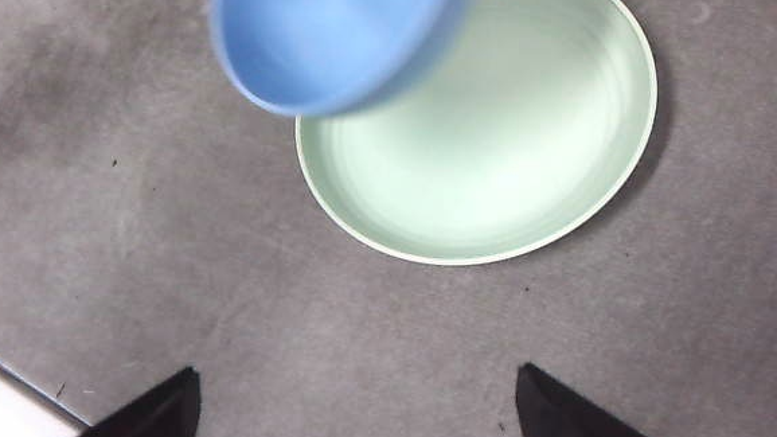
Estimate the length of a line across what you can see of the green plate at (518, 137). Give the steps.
True span ≈ 19.2 cm
Edges: (361, 241), (625, 8)
Apparent span = √((625 − 361)² + (241 − 8)²) = 352 px
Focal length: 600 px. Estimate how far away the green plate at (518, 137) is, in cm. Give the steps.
Depth = focal length × true span ÷ apparent span = 600 × 19.2 ÷ 352 = 32.7 cm
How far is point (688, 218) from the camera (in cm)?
31.1
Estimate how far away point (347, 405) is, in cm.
32.6
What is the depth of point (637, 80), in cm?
32.4
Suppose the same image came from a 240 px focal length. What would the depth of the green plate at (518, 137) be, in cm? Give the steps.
Depth = focal length × true span ÷ apparent span = 240 × 19.2 ÷ 352 = 13.1 cm
